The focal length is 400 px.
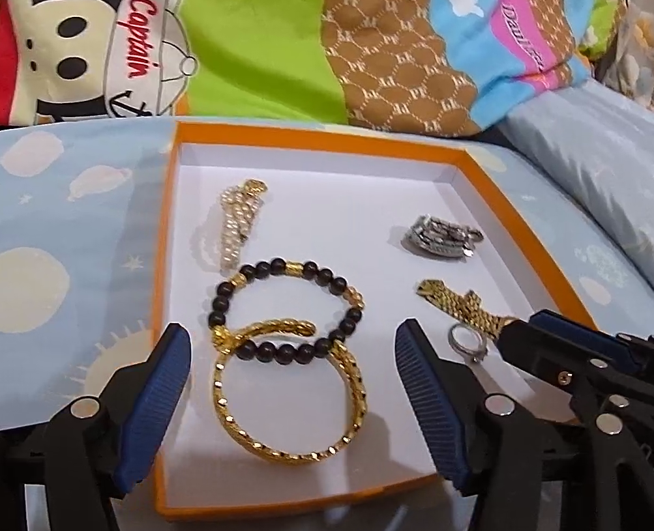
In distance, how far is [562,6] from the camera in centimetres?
51.7

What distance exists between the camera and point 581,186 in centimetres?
33.1

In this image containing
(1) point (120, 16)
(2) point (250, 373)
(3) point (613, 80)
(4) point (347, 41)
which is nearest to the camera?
(2) point (250, 373)

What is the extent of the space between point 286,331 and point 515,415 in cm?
11.0

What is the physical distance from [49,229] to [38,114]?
0.165 metres

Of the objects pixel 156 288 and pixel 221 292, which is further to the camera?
pixel 221 292

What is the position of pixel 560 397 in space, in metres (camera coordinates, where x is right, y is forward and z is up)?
(0.124, 0.180, -0.072)

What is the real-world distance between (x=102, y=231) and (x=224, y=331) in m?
0.086

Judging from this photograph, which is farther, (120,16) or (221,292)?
(120,16)

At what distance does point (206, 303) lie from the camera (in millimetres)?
171

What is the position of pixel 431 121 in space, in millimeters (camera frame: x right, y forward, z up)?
(103, 358, 135)

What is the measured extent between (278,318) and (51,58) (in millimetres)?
269

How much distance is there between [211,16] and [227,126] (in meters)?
0.149

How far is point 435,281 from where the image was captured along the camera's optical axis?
214 millimetres

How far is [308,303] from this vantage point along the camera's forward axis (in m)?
0.187

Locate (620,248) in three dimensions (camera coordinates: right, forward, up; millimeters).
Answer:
(282, 310, 7)

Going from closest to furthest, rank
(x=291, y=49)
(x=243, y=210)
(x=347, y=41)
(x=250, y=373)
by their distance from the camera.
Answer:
(x=250, y=373) < (x=243, y=210) < (x=291, y=49) < (x=347, y=41)

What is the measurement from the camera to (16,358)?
12.3cm

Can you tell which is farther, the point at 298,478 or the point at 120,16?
the point at 120,16

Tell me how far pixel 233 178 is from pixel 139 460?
19.2 cm

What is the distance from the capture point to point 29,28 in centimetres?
20.8

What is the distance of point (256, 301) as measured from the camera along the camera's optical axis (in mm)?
180

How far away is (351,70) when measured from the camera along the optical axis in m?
0.352
